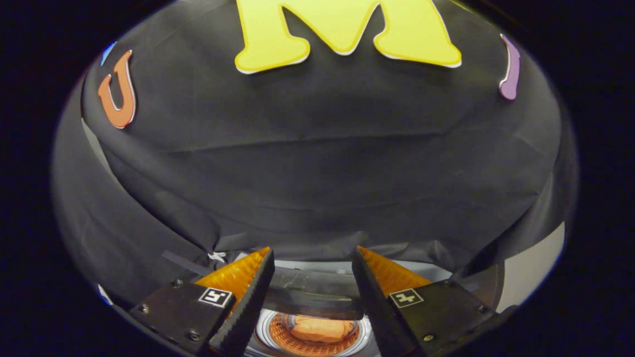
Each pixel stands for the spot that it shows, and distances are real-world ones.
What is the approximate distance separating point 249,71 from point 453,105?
37.8 cm

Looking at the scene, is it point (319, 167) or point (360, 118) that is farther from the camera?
point (319, 167)

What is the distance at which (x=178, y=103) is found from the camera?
272 millimetres

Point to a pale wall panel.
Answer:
[533, 267]

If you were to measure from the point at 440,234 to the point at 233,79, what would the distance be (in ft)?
3.336

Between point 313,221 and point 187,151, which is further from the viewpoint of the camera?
point 313,221

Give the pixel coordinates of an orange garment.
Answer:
[320, 329]

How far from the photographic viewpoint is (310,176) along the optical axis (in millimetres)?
441

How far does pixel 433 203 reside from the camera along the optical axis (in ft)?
1.630

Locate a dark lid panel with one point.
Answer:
(312, 300)

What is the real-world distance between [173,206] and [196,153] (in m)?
0.502

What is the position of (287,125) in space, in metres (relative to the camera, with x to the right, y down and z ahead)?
(-0.057, -0.115, 0.324)

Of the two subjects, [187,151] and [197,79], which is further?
[187,151]

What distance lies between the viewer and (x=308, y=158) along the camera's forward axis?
0.392m

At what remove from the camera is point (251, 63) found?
0.710ft

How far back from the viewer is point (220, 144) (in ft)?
1.219

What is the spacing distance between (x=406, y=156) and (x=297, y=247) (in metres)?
0.658

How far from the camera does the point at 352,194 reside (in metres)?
0.487

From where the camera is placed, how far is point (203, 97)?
26.8cm

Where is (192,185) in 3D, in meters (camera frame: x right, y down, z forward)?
(-0.450, 0.028, 0.530)
